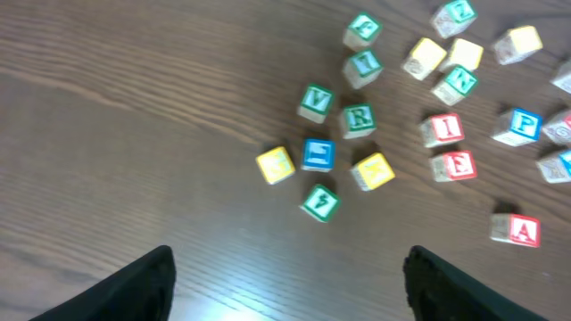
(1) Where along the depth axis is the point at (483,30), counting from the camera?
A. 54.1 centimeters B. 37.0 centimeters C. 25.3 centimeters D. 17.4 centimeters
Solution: B
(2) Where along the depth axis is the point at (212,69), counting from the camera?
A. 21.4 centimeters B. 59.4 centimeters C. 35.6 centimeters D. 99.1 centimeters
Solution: C
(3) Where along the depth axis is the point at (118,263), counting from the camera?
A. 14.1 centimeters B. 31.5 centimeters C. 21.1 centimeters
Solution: B
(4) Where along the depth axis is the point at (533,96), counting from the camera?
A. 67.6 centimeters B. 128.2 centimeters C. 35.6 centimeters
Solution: C
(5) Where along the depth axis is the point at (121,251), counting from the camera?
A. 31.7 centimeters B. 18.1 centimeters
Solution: A
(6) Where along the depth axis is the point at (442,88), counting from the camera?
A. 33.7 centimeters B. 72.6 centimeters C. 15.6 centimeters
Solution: A
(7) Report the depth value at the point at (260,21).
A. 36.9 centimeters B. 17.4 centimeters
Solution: A
